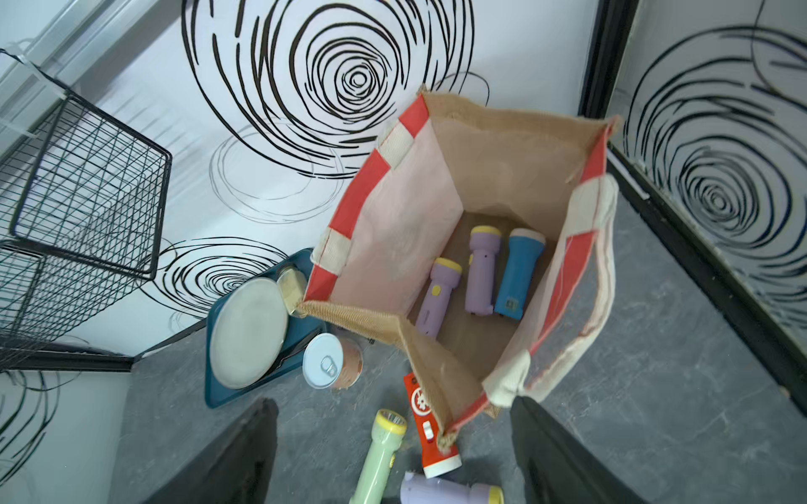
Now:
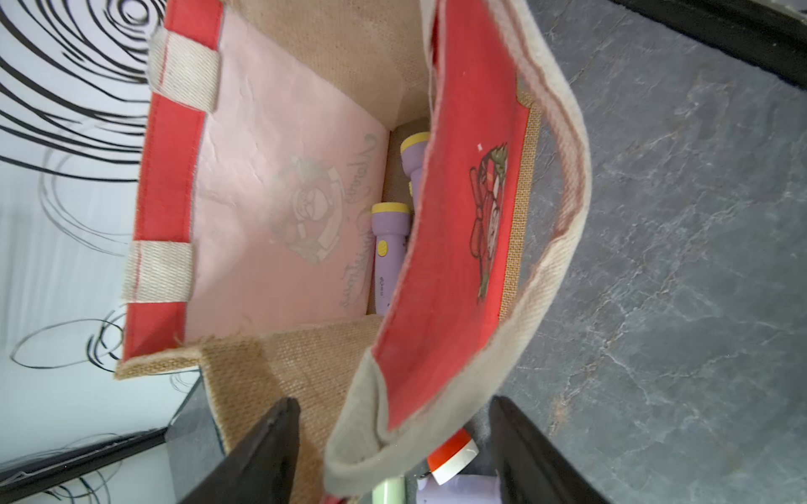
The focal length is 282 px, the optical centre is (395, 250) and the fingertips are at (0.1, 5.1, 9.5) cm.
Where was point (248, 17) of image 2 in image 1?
[435, 127]
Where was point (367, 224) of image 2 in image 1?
[428, 268]
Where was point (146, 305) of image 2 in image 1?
[322, 269]
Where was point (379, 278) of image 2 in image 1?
[426, 310]
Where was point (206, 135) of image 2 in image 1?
[382, 179]
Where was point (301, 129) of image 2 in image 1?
[423, 193]
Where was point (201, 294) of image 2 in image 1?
[343, 274]
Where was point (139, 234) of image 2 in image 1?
[331, 224]
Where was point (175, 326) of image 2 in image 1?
[327, 289]
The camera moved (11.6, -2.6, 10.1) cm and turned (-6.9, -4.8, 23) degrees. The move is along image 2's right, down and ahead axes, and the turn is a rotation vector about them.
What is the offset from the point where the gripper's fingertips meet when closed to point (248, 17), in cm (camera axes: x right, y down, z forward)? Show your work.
Same point in image 1: (435, 127)
Lens distortion: small
Corrected for the turn = (435, 127) rotated by (6.9, 4.8, -23) degrees = (400, 72)
Shift in x = 400 − 248 = 152 px
Pixels from centre = 400 − 395 = 5 px
Depth = (focal length × move right − pixels from centre × move ahead) ÷ shift = (282 × 11.6 − 5 × 10.1) ÷ 152 = (3271.2 − 50.5) ÷ 152 = 3220.7 ÷ 152 = 21.2 cm
Right of the camera ≈ -11.1 cm
Down from the camera ≈ -16.4 cm
From the fingertips = (right, down, depth) − fingertips = (-11.1, -16.4, 21.2) − (0.1, 5.1, 9.5) = (-11.2, -21.5, 11.7) cm
Between the fingers? no
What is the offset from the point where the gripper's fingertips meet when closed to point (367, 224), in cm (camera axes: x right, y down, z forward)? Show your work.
Same point in image 1: (428, 268)
Lens distortion: small
Corrected for the turn = (428, 268) rotated by (6.9, 4.8, -23) degrees = (449, 216)
Shift in x = 449 − 367 = 82 px
Pixels from centre = 449 − 395 = 54 px
Depth = (focal length × move right − pixels from centre × move ahead) ÷ shift = (282 × 11.6 − 54 × 10.1) ÷ 82 = (3271.2 − 545.4) ÷ 82 = 2725.8 ÷ 82 = 33.2 cm
Right of the camera ≈ -3.3 cm
Down from the camera ≈ -2.9 cm
From the fingertips = (right, down, depth) − fingertips = (-3.3, -2.9, 33.2) − (0.1, 5.1, 9.5) = (-3.4, -8.0, 23.7) cm
Between the fingers? no
